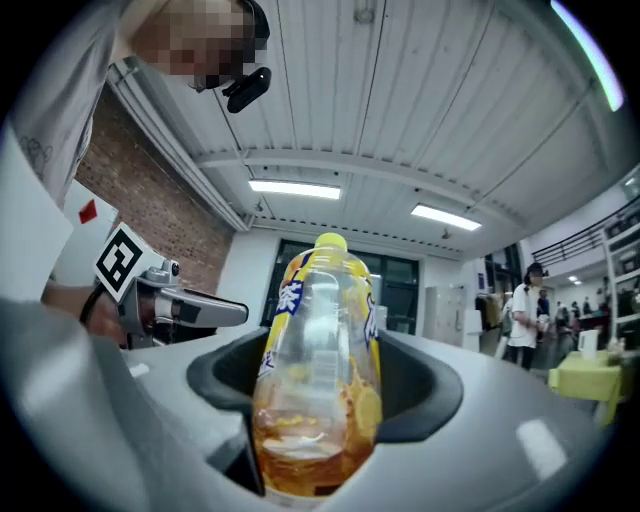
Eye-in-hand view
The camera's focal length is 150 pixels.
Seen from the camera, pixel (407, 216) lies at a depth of 251.7 centimetres.
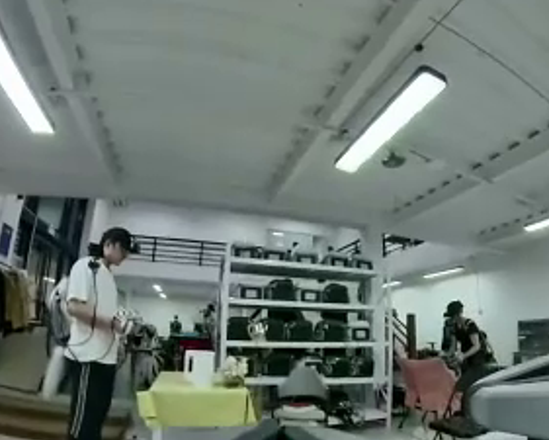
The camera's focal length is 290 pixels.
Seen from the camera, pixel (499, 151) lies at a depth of 271.9 centimetres.
